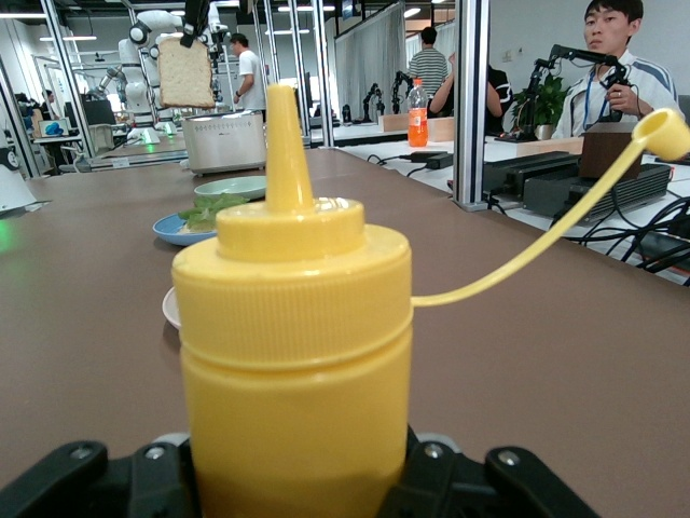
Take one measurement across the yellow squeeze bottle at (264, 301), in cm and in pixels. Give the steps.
True size ≈ 5.0 cm
Edge pixels: (178, 301), (410, 301)
Apparent size = 410 - 178 = 232 px
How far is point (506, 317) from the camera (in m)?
0.39
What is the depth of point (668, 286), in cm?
42.1
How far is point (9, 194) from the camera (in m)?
0.99
